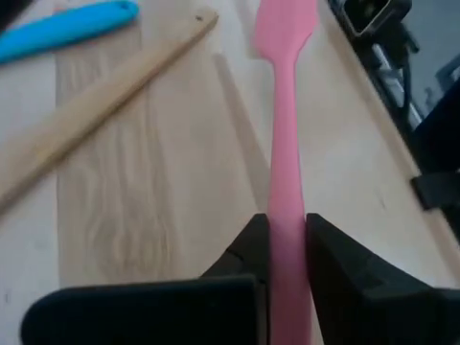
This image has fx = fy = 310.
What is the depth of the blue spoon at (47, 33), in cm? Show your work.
True span ≈ 1.6 cm
Endpoints: (43, 19), (51, 47)
Span in the image = sqrt((51 - 43)^2 + (47 - 19)^2) = 29 px
Distance from the camera = focal length * true span / span in the image = 310 * 1.6 / 29 = 17.1 cm
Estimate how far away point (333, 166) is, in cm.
20.7
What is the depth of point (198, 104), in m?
0.188
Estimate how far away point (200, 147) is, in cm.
17.4
